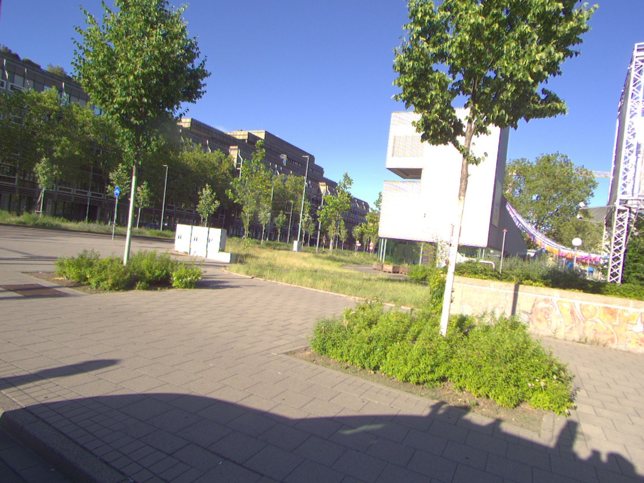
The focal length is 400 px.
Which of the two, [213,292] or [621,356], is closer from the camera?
[621,356]

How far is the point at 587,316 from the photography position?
7.38 metres

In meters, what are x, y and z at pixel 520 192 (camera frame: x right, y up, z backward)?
(39.97, 9.38, -78.27)

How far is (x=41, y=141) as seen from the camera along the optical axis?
50.0 meters

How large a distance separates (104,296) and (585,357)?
27.0 ft

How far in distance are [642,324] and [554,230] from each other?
67384mm

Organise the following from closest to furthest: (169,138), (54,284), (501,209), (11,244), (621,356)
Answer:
(621,356) < (54,284) < (169,138) < (11,244) < (501,209)

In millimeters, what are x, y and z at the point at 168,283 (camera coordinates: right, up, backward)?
(-3426, -910, -9099)

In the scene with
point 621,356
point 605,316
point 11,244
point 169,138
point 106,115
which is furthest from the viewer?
point 11,244

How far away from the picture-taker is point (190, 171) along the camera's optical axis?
7617 centimetres

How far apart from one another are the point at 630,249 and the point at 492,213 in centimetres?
1794

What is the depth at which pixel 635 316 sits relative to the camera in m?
6.99

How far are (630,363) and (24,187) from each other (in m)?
73.0

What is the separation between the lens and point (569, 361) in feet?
19.1

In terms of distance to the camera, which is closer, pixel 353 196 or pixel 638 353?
pixel 638 353

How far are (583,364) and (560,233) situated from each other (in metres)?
68.3

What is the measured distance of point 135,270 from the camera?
8.58 meters

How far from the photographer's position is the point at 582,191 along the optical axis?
64945 millimetres

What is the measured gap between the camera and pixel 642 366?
6025 millimetres

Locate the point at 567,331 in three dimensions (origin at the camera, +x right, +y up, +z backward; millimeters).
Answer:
(4843, -1694, -7540)

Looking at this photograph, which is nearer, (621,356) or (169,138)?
(621,356)

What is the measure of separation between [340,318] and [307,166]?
29843 millimetres

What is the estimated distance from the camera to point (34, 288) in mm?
7344
